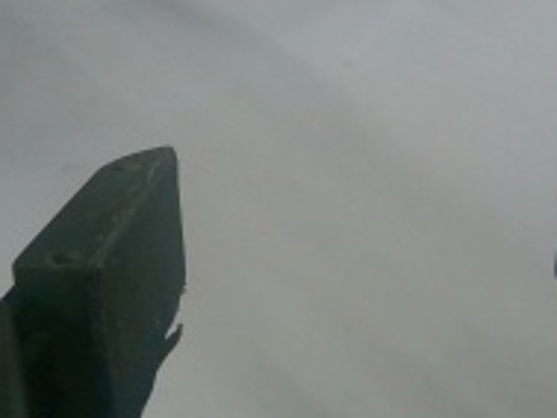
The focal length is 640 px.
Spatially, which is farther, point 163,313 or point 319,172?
point 319,172

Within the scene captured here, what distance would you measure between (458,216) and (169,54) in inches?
5.31

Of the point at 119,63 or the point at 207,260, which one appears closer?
the point at 207,260

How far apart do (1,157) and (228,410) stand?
0.127 meters

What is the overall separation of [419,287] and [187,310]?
0.232ft

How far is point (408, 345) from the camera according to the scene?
0.601 feet

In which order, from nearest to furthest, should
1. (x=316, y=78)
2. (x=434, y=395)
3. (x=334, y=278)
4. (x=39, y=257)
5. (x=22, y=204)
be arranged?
(x=39, y=257)
(x=434, y=395)
(x=334, y=278)
(x=22, y=204)
(x=316, y=78)

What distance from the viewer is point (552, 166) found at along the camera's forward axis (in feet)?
0.717

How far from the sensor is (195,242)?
0.686ft

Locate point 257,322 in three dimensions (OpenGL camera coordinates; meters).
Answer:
(-0.006, -0.033, -0.191)

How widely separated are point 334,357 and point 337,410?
1.5 cm

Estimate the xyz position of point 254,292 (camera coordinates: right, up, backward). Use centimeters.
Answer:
(-0.7, -2.5, -19.7)

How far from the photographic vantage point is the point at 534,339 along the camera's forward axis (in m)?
0.181

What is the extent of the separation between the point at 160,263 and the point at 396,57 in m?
0.191

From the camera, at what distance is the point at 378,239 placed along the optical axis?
0.205m

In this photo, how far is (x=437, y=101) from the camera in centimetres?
24.1

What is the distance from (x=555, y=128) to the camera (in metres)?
0.229

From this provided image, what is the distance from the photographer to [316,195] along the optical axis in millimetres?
217

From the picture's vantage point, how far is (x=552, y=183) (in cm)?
21.4

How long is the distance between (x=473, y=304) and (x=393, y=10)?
144 millimetres

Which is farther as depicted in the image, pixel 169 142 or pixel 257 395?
pixel 169 142

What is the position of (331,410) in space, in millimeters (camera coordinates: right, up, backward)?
(15, -55, -174)

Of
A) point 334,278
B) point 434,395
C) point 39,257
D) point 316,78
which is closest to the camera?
point 39,257
